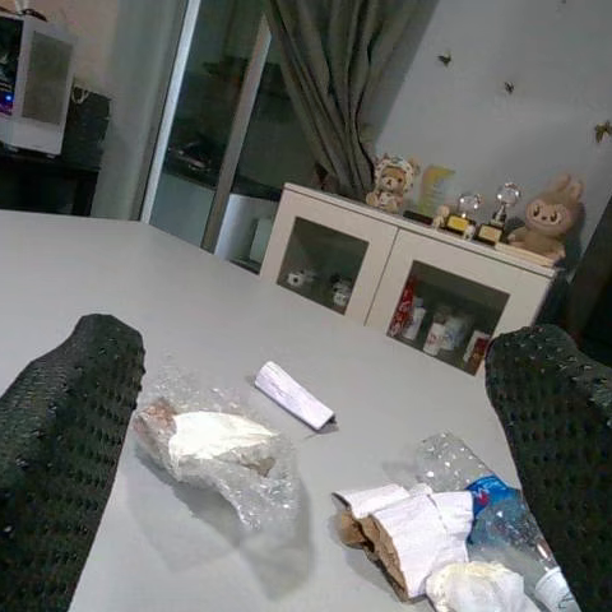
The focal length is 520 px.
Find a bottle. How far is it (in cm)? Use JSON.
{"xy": [449, 466], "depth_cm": 43.5}
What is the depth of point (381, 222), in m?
1.289
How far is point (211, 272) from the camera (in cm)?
94.1
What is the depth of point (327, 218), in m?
1.368
